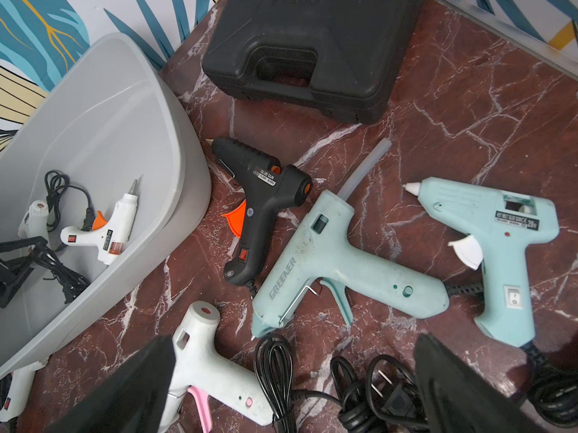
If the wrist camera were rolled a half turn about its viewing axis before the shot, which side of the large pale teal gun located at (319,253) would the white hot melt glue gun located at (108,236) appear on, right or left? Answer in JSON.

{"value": "right"}

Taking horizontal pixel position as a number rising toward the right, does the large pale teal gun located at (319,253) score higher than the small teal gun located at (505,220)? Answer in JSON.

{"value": "no"}

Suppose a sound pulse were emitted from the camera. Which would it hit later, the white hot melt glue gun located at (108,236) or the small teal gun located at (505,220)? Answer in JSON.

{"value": "the white hot melt glue gun"}

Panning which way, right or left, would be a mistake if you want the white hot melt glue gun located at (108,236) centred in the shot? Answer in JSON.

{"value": "right"}

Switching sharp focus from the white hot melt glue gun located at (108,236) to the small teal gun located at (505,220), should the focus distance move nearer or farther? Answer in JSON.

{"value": "nearer"}

